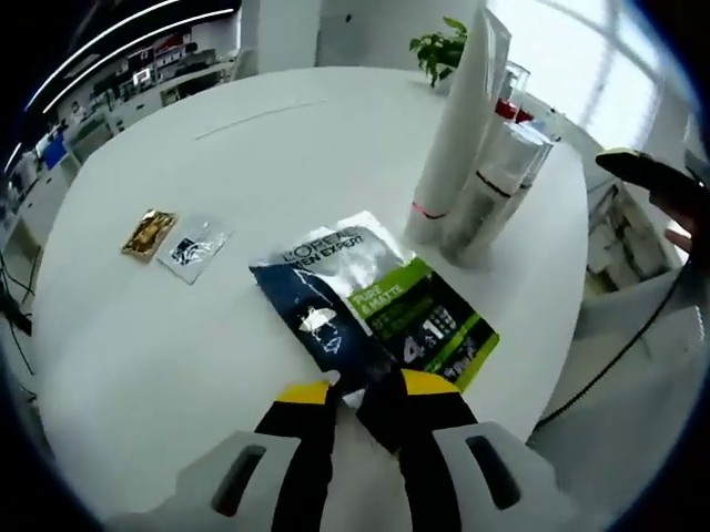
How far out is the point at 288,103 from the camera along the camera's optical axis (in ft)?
1.29

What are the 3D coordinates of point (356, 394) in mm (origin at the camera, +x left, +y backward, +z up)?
(2, -116, -70)

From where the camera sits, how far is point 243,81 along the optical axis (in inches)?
23.28

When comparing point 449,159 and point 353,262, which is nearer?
point 449,159

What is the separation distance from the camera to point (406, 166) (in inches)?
10.74

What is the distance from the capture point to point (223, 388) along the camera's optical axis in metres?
0.11

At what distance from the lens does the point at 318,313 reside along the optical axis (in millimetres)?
139

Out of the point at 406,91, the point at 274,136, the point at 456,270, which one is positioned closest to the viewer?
the point at 456,270

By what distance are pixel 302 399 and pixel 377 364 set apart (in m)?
0.05

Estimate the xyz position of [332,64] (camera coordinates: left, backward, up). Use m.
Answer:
(0.390, -2.364, 2.792)

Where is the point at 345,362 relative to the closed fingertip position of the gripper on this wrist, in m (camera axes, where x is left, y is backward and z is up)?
(0.006, -0.001, -0.005)

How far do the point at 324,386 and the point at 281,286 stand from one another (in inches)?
2.94

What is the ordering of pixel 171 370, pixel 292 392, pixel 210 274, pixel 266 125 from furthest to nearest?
pixel 266 125, pixel 210 274, pixel 171 370, pixel 292 392

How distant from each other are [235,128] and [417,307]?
0.40 metres

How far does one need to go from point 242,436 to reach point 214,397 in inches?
3.23

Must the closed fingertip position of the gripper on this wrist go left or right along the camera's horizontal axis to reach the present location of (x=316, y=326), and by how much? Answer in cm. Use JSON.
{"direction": "left", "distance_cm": 2.3}

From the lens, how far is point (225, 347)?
0.426 ft

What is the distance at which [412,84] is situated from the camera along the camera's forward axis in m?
0.69

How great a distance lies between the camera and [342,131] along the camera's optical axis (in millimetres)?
317

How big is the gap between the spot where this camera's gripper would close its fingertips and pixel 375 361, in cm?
1.2

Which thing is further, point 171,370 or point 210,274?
point 210,274

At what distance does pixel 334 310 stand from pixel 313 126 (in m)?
0.31

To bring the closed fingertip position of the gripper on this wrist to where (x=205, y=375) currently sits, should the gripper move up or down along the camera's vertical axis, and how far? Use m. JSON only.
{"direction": "down", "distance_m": 0.021}

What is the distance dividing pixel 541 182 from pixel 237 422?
566 mm

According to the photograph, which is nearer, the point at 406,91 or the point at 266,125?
the point at 266,125

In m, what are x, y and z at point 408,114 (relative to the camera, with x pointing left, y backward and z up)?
(-0.102, -0.414, 0.317)

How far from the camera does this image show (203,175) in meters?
0.23
